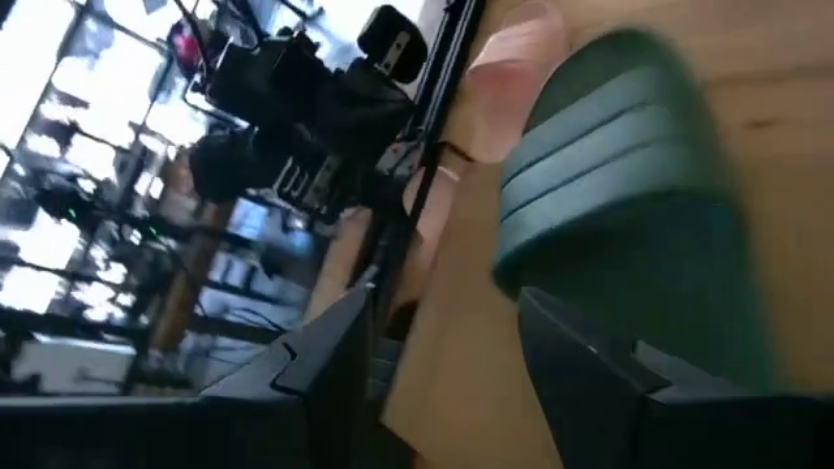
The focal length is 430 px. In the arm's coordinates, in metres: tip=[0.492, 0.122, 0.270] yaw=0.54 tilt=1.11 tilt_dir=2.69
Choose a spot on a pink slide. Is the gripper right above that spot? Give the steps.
Pink slide: at (525, 50)
Going straight down, the gripper lands at: (744, 397)
Gap right in the image ≈ -0.079 m
Gap up in the image ≈ 0.353 m
Image right, in the arm's axes = (cos(yaw), sin(yaw)) = (cos(0.54), sin(0.54)) = (0.858, 0.514)
Image up, in the arm's axes = (-sin(yaw), cos(yaw)) = (-0.514, 0.858)
Move = gap right × image right + gap up × image up = -0.079 × (0.858, 0.514) + 0.353 × (-0.514, 0.858) = (-0.249, 0.262) m
Goal = tip + move = (0.492, 0.122) + (-0.249, 0.262) = (0.243, 0.384) m
Length of the move = √((-0.249)² + 0.262²) = 0.361 m
Lined up (within 0.02 m)? 0.361 ≥ 0.02, so no
